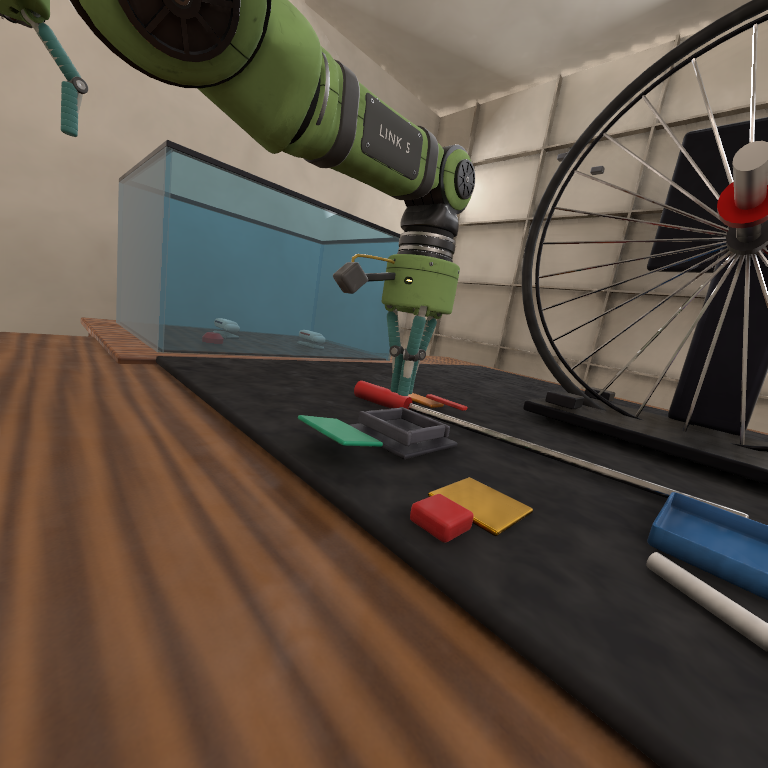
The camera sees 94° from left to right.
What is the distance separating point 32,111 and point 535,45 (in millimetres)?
2387

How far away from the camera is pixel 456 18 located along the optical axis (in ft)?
6.169

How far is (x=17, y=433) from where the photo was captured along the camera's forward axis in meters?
0.402

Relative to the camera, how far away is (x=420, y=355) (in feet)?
1.411

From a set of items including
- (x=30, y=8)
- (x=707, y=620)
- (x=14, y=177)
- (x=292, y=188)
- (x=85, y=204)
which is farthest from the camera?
(x=292, y=188)

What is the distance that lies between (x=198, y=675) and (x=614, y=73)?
283.7 centimetres

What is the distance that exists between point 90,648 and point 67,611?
0.034 meters

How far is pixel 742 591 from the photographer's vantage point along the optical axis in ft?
0.980

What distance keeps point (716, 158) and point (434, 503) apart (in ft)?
6.245

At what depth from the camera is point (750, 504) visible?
50.2 centimetres

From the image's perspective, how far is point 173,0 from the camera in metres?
0.157

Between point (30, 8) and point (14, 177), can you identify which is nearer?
point (30, 8)

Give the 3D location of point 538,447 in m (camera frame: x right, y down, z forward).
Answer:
(0.237, 0.098, 0.551)

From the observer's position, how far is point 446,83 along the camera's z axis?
239.9 centimetres

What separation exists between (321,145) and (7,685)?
1.153 ft

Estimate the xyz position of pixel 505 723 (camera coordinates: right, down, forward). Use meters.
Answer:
(0.063, 0.175, 0.185)

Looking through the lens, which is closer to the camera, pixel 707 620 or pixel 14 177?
pixel 707 620

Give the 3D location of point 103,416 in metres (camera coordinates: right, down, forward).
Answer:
(-0.380, 0.044, 0.486)

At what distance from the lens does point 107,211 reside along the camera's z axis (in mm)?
1544

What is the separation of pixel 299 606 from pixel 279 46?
1.105 ft

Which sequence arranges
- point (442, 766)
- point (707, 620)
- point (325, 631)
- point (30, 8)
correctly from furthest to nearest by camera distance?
1. point (30, 8)
2. point (707, 620)
3. point (325, 631)
4. point (442, 766)

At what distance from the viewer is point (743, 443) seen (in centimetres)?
67.9

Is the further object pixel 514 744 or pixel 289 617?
pixel 289 617
